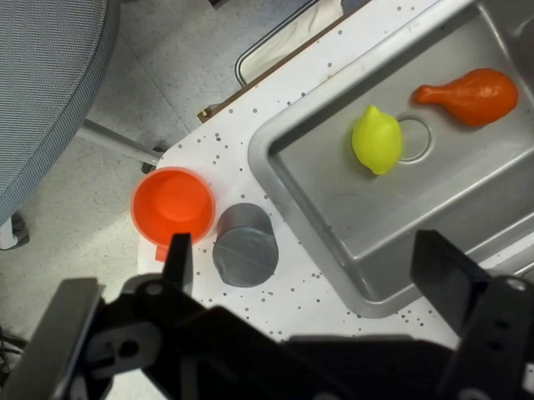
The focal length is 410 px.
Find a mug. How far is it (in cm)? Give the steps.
Position in the image: (172, 205)
Edge pixels: (137, 229), (207, 186)
Size in the image = √((207 − 137)² + (229 − 186)²) = 82 px
Actual size ≈ 6.3 cm
Distance = focal length × actual size ÷ size in the image = 410 × 6.3 ÷ 82 = 31.5 cm
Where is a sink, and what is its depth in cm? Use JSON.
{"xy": [308, 225], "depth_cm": 31.6}
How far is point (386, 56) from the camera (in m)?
0.284
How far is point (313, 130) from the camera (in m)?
0.367
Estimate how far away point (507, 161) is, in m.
0.368
